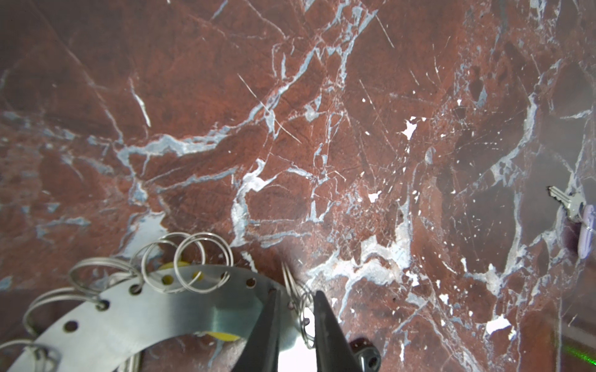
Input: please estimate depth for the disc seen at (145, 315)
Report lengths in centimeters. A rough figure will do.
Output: 9 cm from the camera.
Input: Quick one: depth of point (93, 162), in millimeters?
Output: Looks like 86 mm.
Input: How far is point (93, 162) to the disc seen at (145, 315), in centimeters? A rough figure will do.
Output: About 6 cm.
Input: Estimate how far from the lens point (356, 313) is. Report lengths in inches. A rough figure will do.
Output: Maybe 5 in.
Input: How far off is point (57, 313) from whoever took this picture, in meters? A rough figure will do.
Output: That's 0.08 m.
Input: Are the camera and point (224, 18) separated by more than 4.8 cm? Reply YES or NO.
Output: YES.
